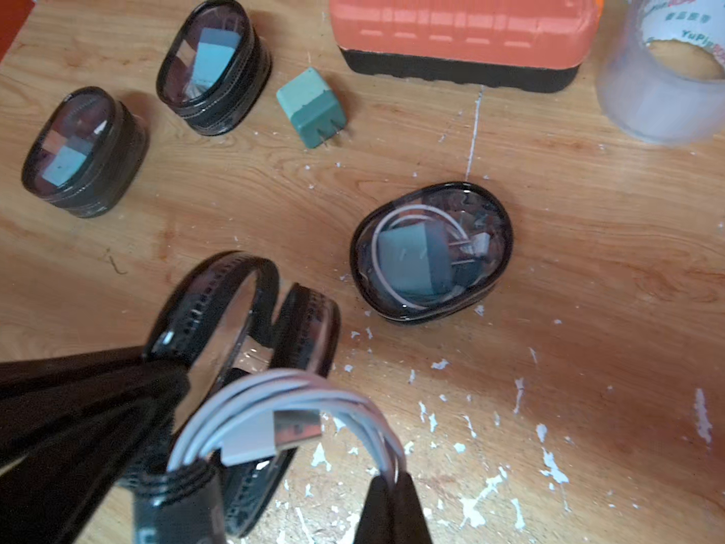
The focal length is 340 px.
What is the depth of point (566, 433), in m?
0.217
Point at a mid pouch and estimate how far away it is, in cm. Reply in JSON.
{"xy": [430, 249], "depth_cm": 24.4}
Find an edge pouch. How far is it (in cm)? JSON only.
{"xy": [83, 148], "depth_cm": 28.4}
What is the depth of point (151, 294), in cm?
27.6
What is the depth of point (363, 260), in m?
0.236
